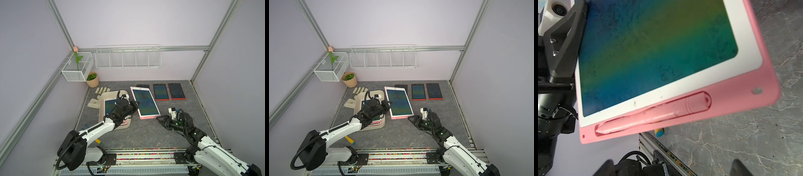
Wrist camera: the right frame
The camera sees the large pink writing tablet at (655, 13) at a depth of 12.5 cm.
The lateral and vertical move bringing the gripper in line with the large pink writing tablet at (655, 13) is 1.2 cm to the left and 6.6 cm up.
